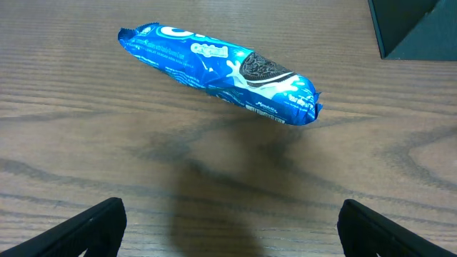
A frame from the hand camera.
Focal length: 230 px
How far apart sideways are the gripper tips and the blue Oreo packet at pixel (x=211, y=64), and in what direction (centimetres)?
1.5 cm to the left
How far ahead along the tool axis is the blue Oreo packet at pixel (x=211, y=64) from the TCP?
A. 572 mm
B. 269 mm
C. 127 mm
C.
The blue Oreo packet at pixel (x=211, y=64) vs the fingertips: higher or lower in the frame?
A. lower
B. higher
B.
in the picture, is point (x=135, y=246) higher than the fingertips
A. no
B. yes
A.
